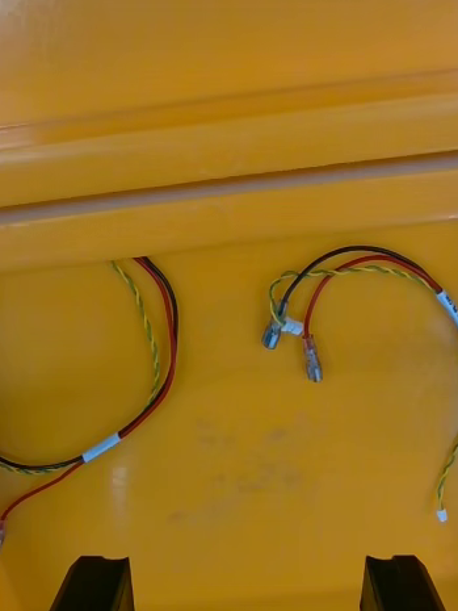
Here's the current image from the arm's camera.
Hey, which is nearer the camera, pixel (404, 86) or pixel (146, 523)?

Pixel (404, 86)

Camera distance of pixel (210, 160)?

Approximately 14.3 centimetres

From this vantage point, how far off is pixel (176, 563)?

Approximately 28.7 centimetres

Camera distance of pixel (326, 496)?

Approximately 26.7 centimetres

Report the point-to-point distance between pixel (404, 86) and pixel (326, 496).

Approximately 19.7 centimetres

